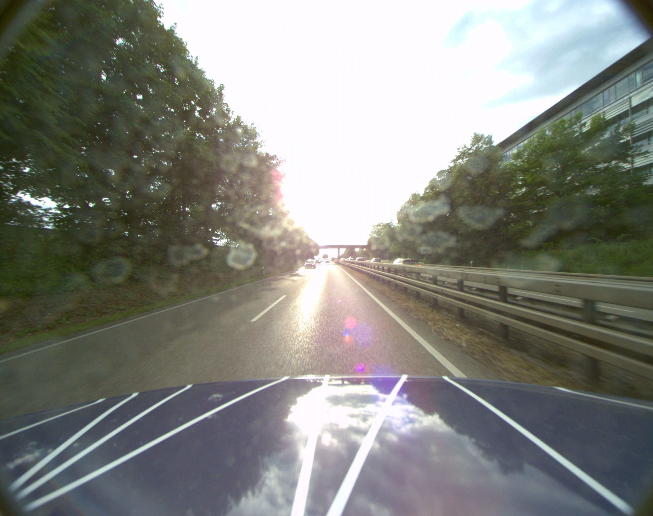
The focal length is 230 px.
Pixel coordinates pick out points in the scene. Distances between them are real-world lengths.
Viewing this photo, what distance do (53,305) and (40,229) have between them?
3.32 m

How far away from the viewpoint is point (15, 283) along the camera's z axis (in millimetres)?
7504

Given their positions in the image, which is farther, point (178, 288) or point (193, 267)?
point (193, 267)

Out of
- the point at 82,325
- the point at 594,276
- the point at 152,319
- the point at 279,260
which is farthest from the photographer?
the point at 279,260

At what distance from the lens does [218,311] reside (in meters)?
7.83

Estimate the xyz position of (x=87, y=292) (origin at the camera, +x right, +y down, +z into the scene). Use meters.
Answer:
(-10.12, 1.36, 9.67)

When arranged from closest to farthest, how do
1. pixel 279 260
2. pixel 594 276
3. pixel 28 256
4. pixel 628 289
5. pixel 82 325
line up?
pixel 82 325 < pixel 28 256 < pixel 628 289 < pixel 594 276 < pixel 279 260

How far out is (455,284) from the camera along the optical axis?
5.14 metres

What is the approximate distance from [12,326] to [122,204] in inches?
280

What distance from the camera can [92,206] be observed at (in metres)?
12.2

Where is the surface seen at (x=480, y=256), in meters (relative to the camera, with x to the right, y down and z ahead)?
(16.52, -0.42, 24.85)

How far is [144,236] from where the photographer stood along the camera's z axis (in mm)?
13582

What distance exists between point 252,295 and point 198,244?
31.4ft

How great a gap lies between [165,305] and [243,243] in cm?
2102

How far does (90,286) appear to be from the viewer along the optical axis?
985 centimetres

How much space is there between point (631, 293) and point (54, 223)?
90.4 ft

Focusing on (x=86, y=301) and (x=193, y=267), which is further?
(x=193, y=267)

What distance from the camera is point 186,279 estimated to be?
16014mm

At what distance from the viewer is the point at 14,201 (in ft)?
29.6

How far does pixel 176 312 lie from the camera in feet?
26.1

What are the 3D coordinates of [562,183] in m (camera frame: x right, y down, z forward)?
(24.70, -8.11, 24.15)

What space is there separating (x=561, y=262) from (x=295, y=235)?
36.0 m
